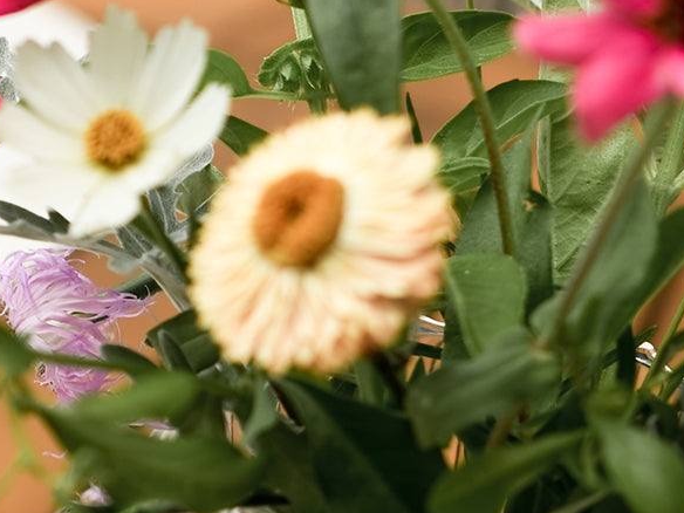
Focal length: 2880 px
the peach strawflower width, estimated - 4 cm
